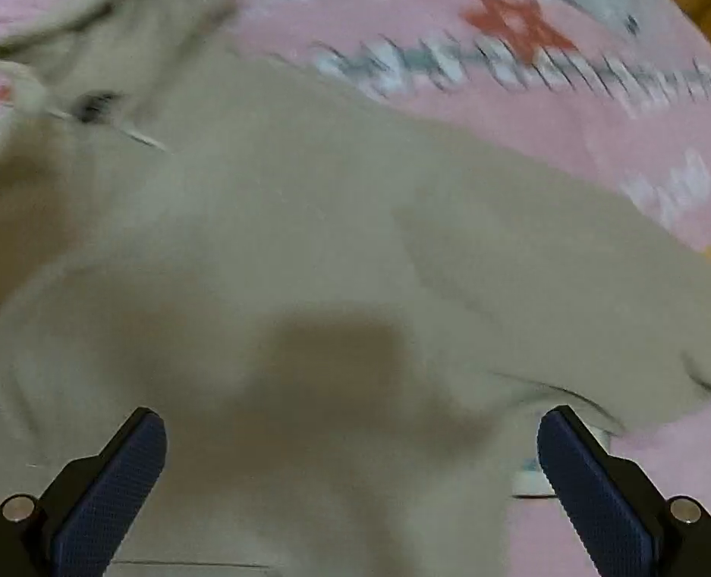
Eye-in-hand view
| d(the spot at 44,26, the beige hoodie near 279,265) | 42.2 cm. |
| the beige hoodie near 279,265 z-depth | 34.6 cm. |
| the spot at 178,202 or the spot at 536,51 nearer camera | The spot at 178,202. |
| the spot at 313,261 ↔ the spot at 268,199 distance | 6.5 cm. |
